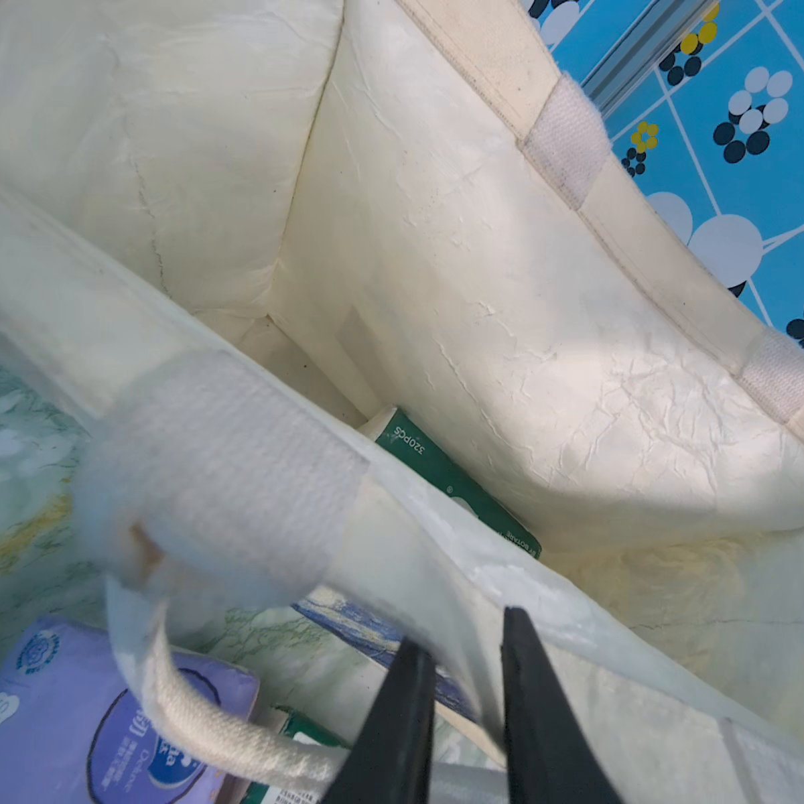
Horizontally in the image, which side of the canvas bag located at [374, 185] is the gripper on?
Right
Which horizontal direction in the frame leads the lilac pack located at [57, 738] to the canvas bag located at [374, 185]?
Right
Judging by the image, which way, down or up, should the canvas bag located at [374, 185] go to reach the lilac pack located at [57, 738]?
Down
